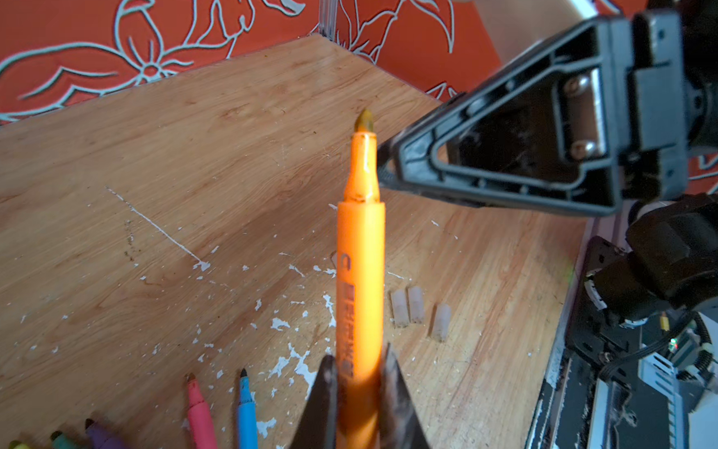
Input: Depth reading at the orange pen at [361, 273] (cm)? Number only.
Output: 7.5
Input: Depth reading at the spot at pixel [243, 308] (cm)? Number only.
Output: 28.8
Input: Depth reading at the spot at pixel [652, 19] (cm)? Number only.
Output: 9.4
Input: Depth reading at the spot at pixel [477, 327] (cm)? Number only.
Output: 31.9
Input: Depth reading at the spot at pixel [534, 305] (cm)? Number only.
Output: 34.7
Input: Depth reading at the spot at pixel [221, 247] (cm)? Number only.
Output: 32.2
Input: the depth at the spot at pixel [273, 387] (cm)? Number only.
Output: 25.5
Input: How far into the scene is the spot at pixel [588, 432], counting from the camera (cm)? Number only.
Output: 28.2
